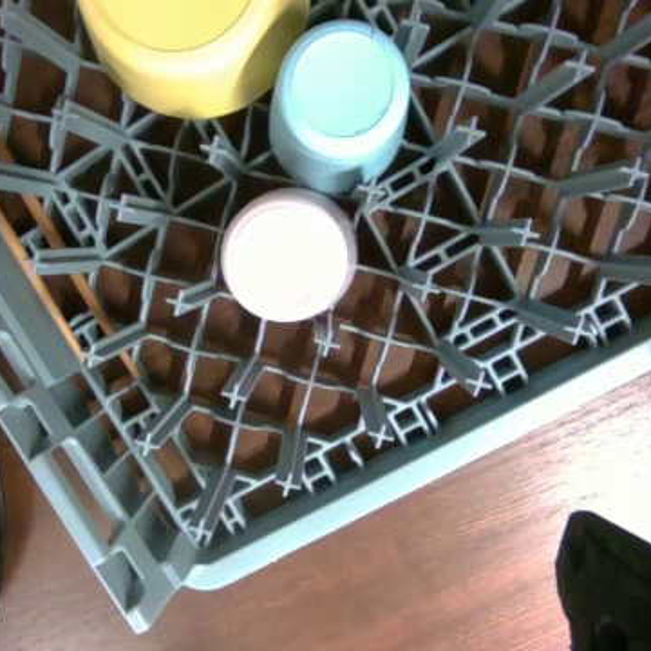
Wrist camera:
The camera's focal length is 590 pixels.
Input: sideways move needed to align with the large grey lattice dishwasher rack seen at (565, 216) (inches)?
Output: 6.7 inches right
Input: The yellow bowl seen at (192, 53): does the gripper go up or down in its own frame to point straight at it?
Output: up
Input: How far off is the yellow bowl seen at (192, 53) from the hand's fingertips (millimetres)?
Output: around 239 millimetres
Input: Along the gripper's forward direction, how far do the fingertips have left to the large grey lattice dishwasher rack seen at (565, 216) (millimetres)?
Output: around 276 millimetres
